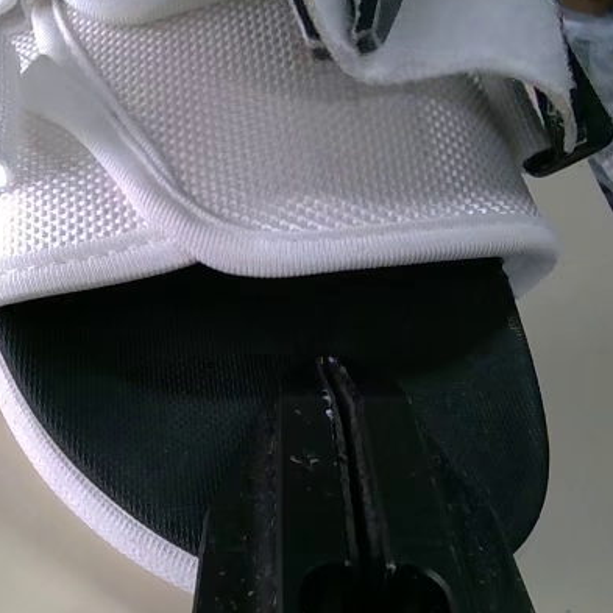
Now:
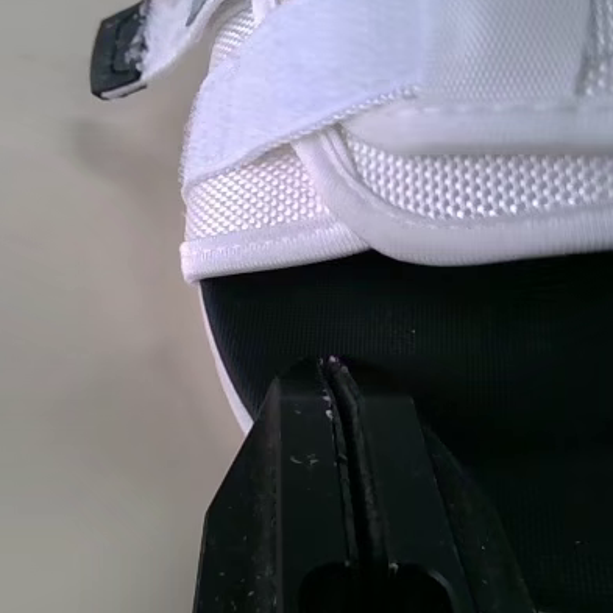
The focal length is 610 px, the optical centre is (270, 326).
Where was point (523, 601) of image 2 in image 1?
on the gripper
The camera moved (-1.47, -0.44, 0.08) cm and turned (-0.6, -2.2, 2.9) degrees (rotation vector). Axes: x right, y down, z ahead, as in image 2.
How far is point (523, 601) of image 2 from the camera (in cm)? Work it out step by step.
Same point in image 1: it moves with the camera, so can't triangulate
Estimated depth ≈ 5.7 cm
